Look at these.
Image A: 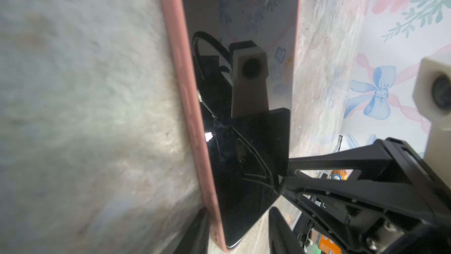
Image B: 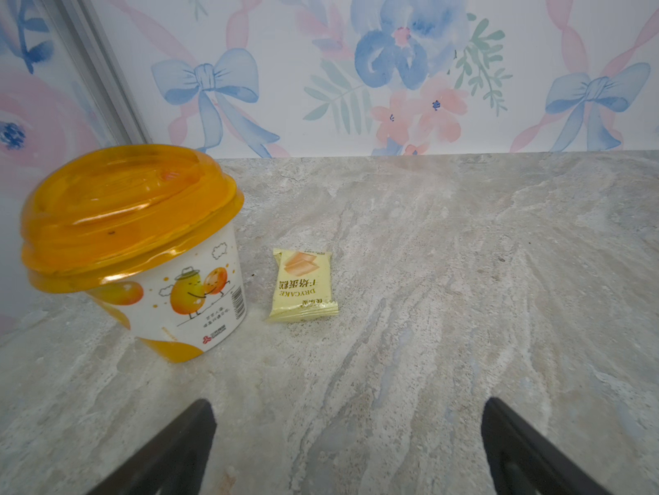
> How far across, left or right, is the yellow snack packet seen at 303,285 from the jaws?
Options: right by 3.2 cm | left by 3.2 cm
left by 3.2 cm
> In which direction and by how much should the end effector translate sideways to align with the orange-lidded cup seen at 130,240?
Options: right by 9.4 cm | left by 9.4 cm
left by 9.4 cm
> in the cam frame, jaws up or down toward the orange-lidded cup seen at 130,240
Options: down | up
up
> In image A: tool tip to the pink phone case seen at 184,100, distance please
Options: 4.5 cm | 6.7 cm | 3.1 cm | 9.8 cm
6.7 cm
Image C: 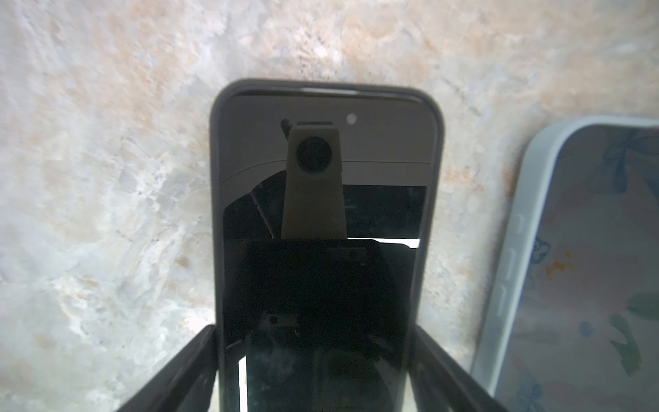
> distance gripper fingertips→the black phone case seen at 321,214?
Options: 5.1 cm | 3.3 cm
5.1 cm
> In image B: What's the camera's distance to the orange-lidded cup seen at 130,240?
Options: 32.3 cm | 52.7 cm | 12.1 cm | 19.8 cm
12.1 cm
